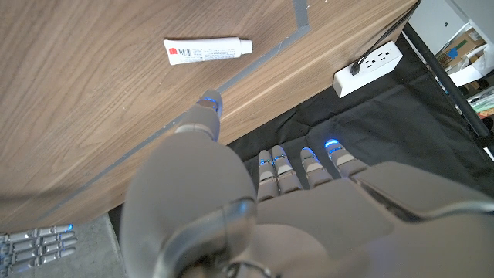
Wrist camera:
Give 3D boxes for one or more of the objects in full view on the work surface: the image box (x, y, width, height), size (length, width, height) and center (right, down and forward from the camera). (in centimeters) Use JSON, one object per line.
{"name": "white tube", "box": [164, 37, 88, 28], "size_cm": [11.8, 2.3, 2.1], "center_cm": [-5.0, -11.9, 24.7]}

